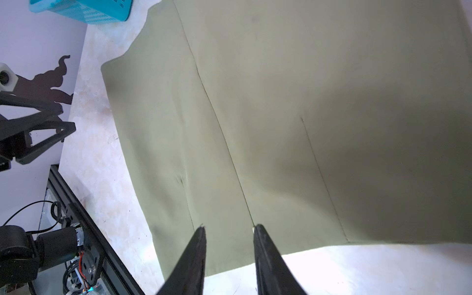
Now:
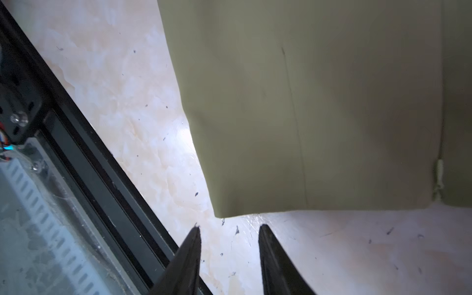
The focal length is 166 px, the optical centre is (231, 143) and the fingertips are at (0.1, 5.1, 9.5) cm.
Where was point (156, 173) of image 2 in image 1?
[151, 279]
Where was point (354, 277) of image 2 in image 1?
out of view
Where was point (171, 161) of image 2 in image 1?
[155, 269]
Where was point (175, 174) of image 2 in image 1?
[158, 277]
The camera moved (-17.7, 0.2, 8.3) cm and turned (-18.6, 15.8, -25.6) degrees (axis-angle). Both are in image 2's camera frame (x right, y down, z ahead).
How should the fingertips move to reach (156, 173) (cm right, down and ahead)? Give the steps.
Same point in image 1: (151, 279)
Lens distortion: small
Without the rotation = (151, 279) rotated by (18.6, -15.8, 25.6) degrees = (60, 170)
Shift in x = 60 - 156 = -96 px
Pixels from centre = 60 - 231 = -171 px
Depth = (focal length * move right - pixels from centre * move ahead) / shift = (166 * (-17.7) - (-171) * 8.3) / (-96) = (-2938.2 - (-1419.3)) / (-96) = -1518.9 / (-96) = 15.8 cm
Right of the camera ≈ -7.2 cm
Down from the camera ≈ 2.6 cm
Offset = (right, down, depth) - fingertips = (-7.2, 2.6, 15.8) - (0.1, 5.1, 9.5) = (-7.3, -2.5, 6.3) cm
Between the fingers? no
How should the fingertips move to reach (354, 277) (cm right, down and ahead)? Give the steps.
Same point in image 1: out of view, so can't triangulate
Depth by eye ≈ 12.3 cm
Right of the camera ≈ 9.2 cm
Down from the camera ≈ 9.3 cm
Offset = (right, down, depth) - fingertips = (9.2, 9.3, 12.3) - (0.1, 5.1, 9.5) = (9.1, 4.2, 2.8) cm
Between the fingers? no
